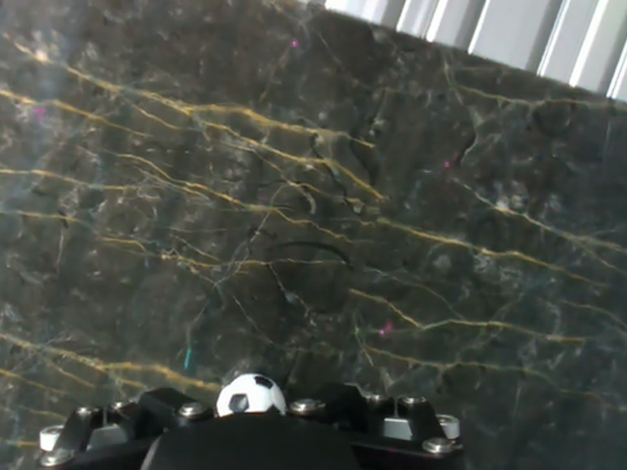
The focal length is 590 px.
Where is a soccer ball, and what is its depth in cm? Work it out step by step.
Pixel: (251, 396)
Edges: (219, 395), (282, 393)
Size in the image = sqrt((282 - 219)^2 + (395 - 393)^2) = 63 px
Real size: about 3.2 cm
Depth = focal length * real size / size in the image = 590 * 3.2 / 63 = 30.0 cm
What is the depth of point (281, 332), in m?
0.320
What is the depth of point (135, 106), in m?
0.317
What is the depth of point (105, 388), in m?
0.323
